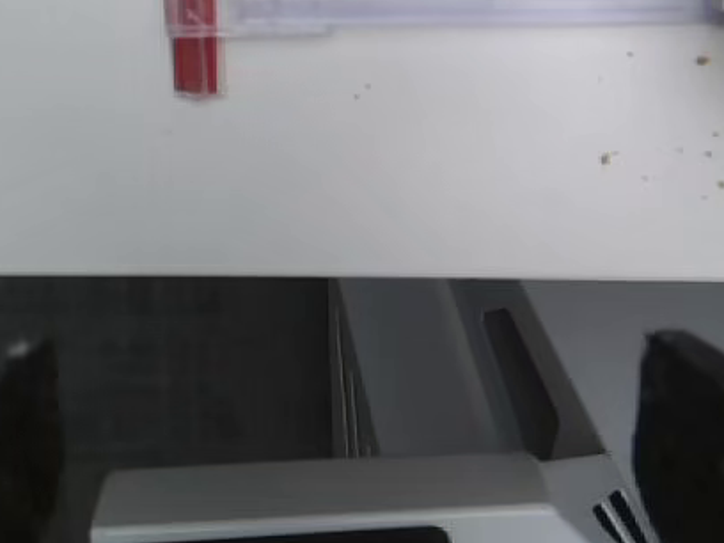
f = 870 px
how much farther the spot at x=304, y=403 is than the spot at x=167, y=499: 90 cm
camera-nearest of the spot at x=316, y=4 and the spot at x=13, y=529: the spot at x=13, y=529
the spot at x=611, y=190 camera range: 22 cm
